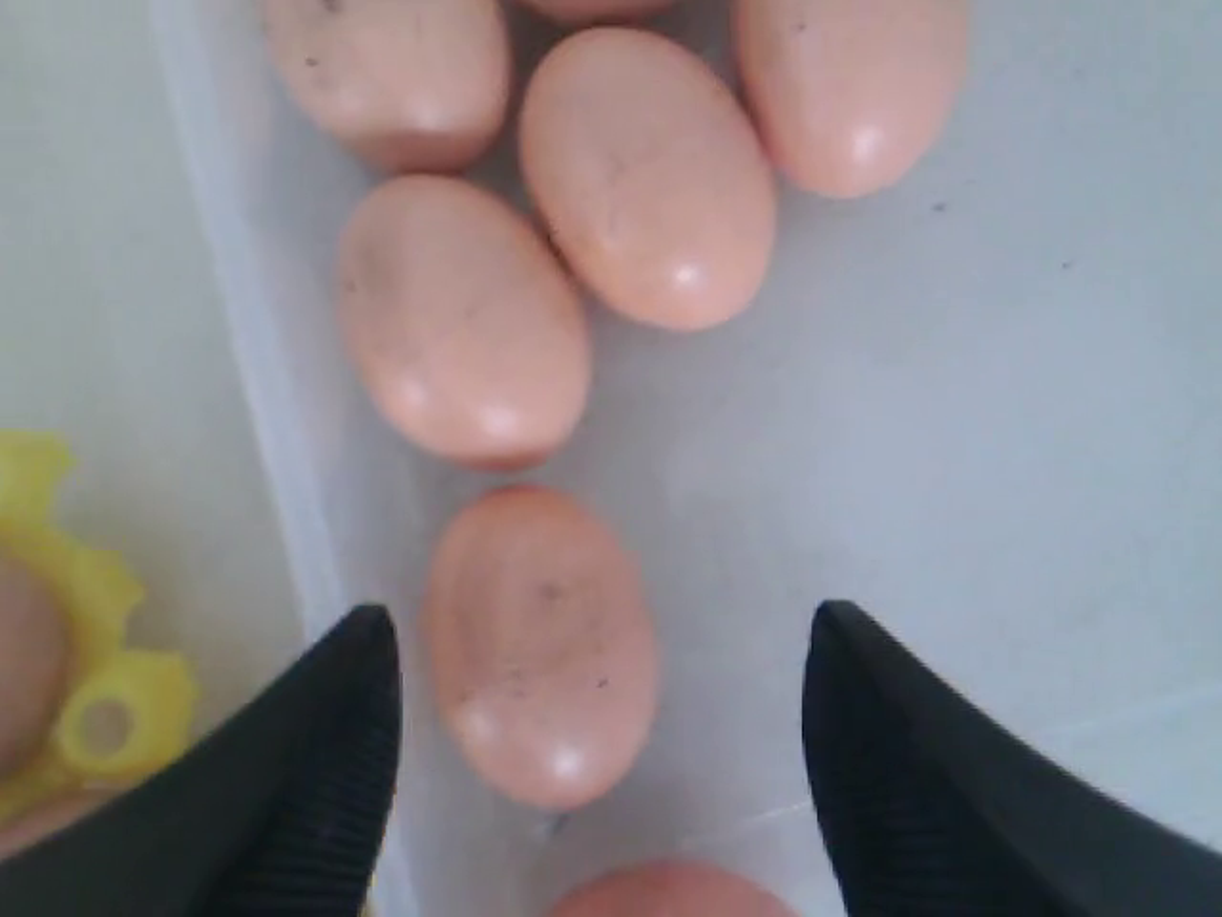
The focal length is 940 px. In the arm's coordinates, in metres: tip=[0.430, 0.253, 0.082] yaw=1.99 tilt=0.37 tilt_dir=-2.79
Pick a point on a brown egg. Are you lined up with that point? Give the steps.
Brown egg: at (537, 616)
Where the gripper would land: (594, 606)
Offset right in the picture ~ -0.009 m
Offset up in the picture ~ -0.001 m
Picture right, in the arm's axes = (cos(yaw), sin(yaw)) = (cos(1.99), sin(1.99)) = (-0.407, 0.913)
Picture up, in the arm's axes = (-sin(yaw), cos(yaw)) = (-0.913, -0.407)
Move = offset right * picture right + offset up * picture up = -0.009 * (-0.407, 0.913) + (-0.001) * (-0.913, -0.407) = (0.005, -0.008) m
Goal = tip + move = (0.430, 0.253) + (0.005, -0.008) = (0.435, 0.245) m
Distance to move = sqrt(0.005**2 + (-0.008)**2) = 0.009 m
Lined up (within 0.02 m)? 0.009 < 0.02, so yes
